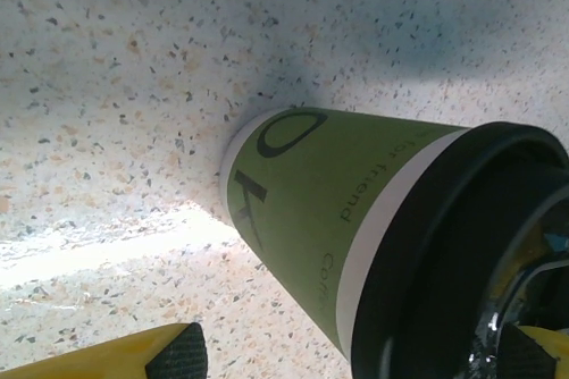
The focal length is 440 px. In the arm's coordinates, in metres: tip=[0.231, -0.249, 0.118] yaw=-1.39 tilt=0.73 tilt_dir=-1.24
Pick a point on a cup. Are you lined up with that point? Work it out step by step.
Cup: pixel (323, 198)
Going straight down, the gripper lands at: (168, 196)
Error right in the picture ≈ 0.020 m
Error up in the picture ≈ 0.018 m
Picture right, in the arm's axes = (cos(yaw), sin(yaw)) = (cos(-1.39), sin(-1.39)) = (0.180, -0.984)
Picture up, in the arm's axes = (-sin(yaw), cos(yaw)) = (0.984, 0.180)
Move = error right × picture right + error up × picture up = 0.020 × (0.180, -0.984) + 0.018 × (0.984, 0.180) = (0.021, -0.016) m
New position = tip + move = (0.231, -0.249) + (0.021, -0.016) = (0.252, -0.265) m
Length of the move = √(0.021² + (-0.016)²) = 0.026 m
Lined up (within 0.02 m)? 0.026 ≥ 0.02, so no
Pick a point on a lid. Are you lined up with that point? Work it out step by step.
Lid: pixel (436, 286)
Going straight down, the gripper lands at: (168, 196)
Error right in the picture ≈ 0.017 m
Error up in the picture ≈ 0.011 m (as if seen from straight overhead; perspective puts the point's pixel below the landing spot)
Picture right, in the arm's axes = (cos(yaw), sin(yaw)) = (cos(-1.39), sin(-1.39)) = (0.180, -0.984)
Picture up, in the arm's axes = (-sin(yaw), cos(yaw)) = (0.984, 0.180)
Move = error right × picture right + error up × picture up = 0.017 × (0.180, -0.984) + 0.011 × (0.984, 0.180) = (0.014, -0.015) m
New position = tip + move = (0.231, -0.249) + (0.014, -0.015) = (0.245, -0.264) m
Length of the move = √(0.014² + (-0.015)²) = 0.021 m
Lined up (within 0.02 m)? 0.021 ≥ 0.02, so no
